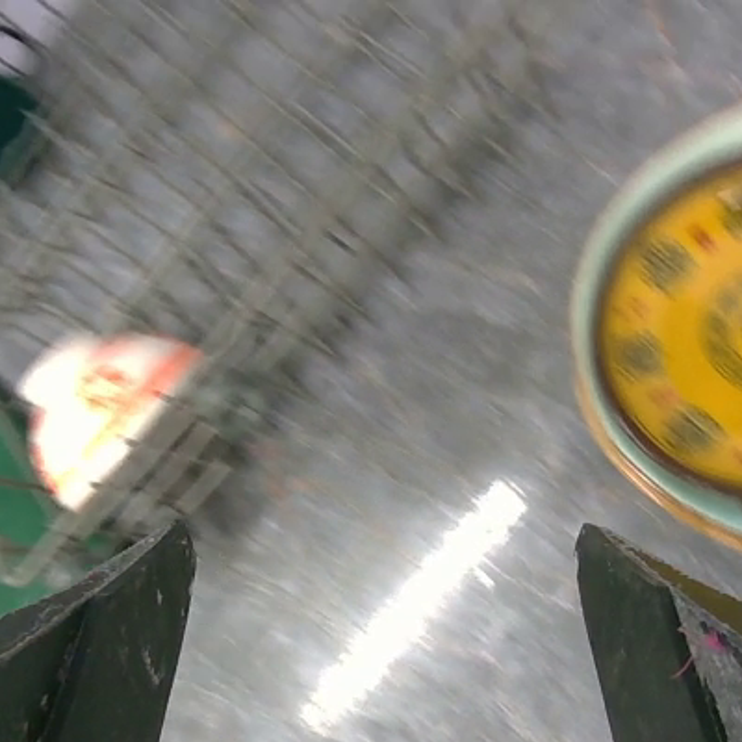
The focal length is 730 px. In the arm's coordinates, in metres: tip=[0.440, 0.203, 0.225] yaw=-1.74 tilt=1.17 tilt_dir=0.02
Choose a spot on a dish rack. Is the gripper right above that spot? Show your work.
Dish rack: pixel (230, 158)
Going straight down, the gripper lands at: (570, 598)
Gap right in the image ≈ -0.207 m
Gap up in the image ≈ 0.296 m
Image right, in the arm's axes = (cos(yaw), sin(yaw)) = (cos(-1.74), sin(-1.74)) = (-0.168, -0.986)
Image up, in the arm's axes = (-sin(yaw), cos(yaw)) = (0.986, -0.168)
Move = gap right × image right + gap up × image up = -0.207 × (-0.168, -0.986) + 0.296 × (0.986, -0.168) = (0.327, 0.154) m
New position = tip + move = (0.440, 0.203) + (0.327, 0.154) = (0.767, 0.357) m
Distance to move = √(0.327² + 0.154²) = 0.361 m
Lined up (within 0.02 m)? 0.361 ≥ 0.02, so no
